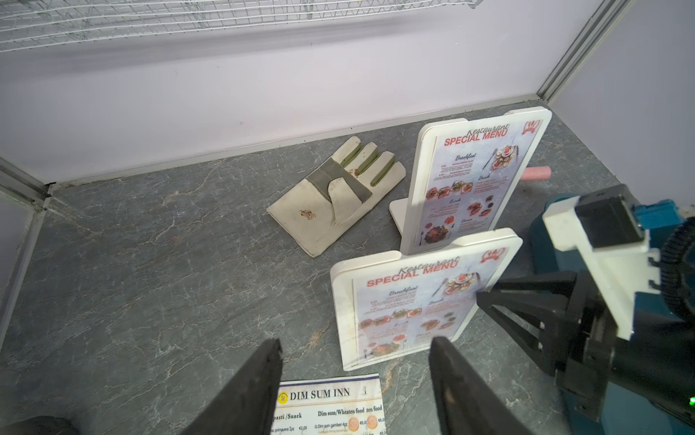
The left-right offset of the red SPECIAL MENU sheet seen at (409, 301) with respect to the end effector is 2 in right.
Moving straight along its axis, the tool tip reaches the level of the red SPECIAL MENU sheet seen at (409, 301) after 5 in.
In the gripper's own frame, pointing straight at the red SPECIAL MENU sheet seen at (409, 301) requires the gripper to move down.
